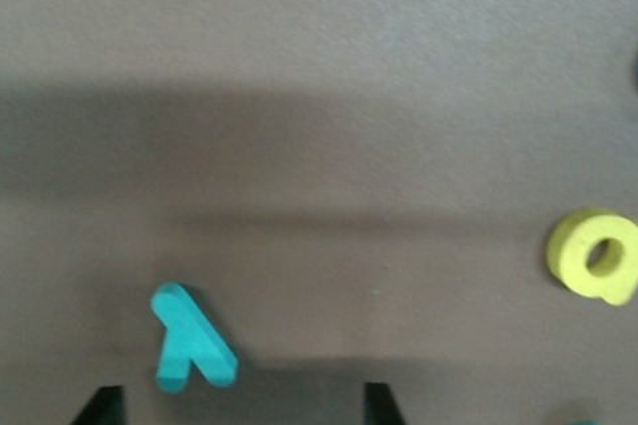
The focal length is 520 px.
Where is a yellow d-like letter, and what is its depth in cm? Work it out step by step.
Location: (612, 279)
Opposite edges: (583, 296), (615, 214)
Size in the image = √((615 - 583)² + (296 - 214)²) = 88 px
Real size ≈ 2.4 cm
Distance = focal length · real size / size in the image = 520 · 2.4 / 88 = 14.2 cm
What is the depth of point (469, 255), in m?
0.149
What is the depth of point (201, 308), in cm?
15.4
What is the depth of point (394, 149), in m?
0.141
